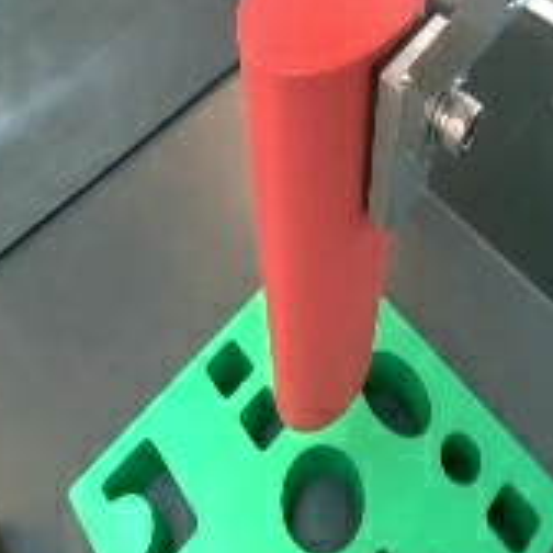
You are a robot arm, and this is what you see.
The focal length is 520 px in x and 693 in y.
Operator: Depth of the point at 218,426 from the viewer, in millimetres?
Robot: 356 millimeters
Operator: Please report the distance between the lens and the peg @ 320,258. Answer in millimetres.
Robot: 139 millimeters
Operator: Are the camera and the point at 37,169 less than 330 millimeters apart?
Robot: No
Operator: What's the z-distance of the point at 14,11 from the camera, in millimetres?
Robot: 453 millimeters
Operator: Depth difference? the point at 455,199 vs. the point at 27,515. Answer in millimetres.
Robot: 67 millimeters
